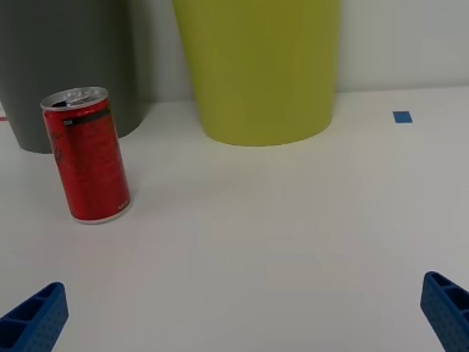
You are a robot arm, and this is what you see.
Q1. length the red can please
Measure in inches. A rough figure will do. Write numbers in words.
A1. four inches

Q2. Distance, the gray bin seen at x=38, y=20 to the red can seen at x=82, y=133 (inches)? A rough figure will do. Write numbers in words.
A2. seven inches

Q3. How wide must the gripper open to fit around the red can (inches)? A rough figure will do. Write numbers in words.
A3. two inches

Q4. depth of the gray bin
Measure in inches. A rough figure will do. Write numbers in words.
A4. nineteen inches

